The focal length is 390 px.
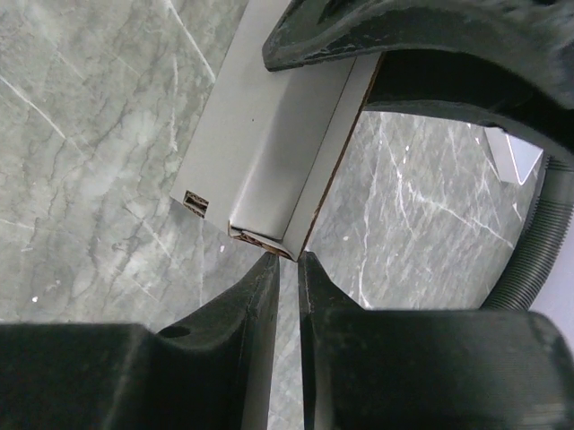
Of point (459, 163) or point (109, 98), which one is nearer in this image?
point (109, 98)

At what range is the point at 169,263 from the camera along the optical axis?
220 millimetres

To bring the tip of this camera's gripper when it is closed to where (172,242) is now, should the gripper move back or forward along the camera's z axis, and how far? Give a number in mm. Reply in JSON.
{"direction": "forward", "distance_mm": 68}

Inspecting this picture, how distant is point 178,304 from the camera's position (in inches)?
9.07

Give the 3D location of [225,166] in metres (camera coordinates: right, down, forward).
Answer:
(-0.025, -0.020, 0.162)

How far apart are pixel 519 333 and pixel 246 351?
4.5 cm

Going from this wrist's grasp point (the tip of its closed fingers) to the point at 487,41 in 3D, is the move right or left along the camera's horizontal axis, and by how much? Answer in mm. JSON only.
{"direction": "right", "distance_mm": 37}

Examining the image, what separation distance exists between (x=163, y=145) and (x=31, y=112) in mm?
57

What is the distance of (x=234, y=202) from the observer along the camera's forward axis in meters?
0.146

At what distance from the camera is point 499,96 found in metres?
0.109

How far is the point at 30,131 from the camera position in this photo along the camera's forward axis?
6.51 inches

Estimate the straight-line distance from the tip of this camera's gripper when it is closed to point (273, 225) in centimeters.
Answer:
1.5

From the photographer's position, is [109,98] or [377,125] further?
[377,125]

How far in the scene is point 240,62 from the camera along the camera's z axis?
0.185m

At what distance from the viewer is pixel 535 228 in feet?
1.667

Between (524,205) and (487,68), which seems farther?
(524,205)

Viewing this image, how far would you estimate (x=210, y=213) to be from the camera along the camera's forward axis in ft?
0.531

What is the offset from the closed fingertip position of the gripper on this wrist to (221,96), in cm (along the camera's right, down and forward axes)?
(-3.2, -7.5, 4.0)

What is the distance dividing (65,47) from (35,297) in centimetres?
11.2

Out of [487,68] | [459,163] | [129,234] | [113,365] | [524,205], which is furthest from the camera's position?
[524,205]

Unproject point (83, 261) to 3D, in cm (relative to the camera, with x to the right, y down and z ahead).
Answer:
(-9.8, 2.2, 19.2)

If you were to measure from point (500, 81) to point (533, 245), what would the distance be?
19.17 inches

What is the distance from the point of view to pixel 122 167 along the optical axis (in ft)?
0.627

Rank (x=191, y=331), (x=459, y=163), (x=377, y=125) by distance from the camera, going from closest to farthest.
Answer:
1. (x=191, y=331)
2. (x=377, y=125)
3. (x=459, y=163)

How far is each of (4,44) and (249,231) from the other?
11.9 cm

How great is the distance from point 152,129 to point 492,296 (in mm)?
486

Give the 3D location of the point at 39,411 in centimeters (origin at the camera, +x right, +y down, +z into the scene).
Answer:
(-1.9, 1.5, 3.0)
